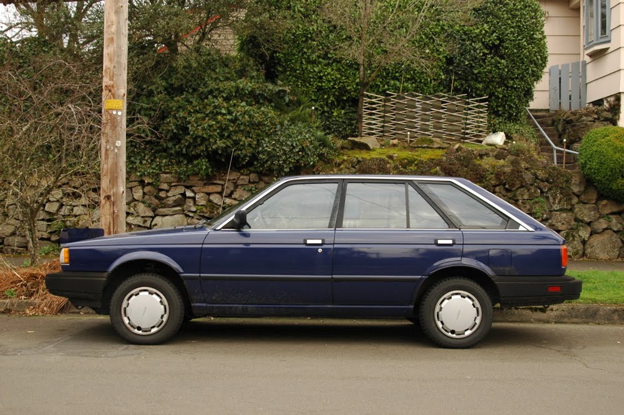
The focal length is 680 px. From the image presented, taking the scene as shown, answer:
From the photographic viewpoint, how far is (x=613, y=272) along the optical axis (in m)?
10.4

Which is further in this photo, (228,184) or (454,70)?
(454,70)

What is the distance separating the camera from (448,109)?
1491cm

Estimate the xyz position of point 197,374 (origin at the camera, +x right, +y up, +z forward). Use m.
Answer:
(-0.94, -1.37, 5.57)

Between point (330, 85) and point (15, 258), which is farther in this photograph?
point (330, 85)

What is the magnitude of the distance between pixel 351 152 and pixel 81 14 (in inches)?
240

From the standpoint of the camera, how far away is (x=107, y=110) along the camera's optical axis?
8617 mm

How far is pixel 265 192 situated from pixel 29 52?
9.05 metres

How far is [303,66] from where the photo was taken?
15.0 m

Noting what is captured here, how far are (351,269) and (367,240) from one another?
0.31 metres

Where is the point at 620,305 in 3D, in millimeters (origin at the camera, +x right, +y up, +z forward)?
(3667, -1168, 8055)

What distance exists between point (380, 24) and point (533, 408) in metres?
10.9

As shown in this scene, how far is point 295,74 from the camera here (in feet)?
49.4

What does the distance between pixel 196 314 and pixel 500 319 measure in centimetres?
359

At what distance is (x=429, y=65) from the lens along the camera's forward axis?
14.6 meters

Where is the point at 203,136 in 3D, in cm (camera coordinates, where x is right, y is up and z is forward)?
(-198, 129, 1239)

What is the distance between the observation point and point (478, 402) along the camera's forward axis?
4891 millimetres

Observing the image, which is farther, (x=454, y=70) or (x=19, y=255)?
(x=454, y=70)

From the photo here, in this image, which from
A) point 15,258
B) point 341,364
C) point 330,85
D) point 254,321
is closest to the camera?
point 341,364

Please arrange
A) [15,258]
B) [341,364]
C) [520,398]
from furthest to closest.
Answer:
[15,258]
[341,364]
[520,398]

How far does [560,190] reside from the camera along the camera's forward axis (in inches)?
501

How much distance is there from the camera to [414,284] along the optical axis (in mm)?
6422

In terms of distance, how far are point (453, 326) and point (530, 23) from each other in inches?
420
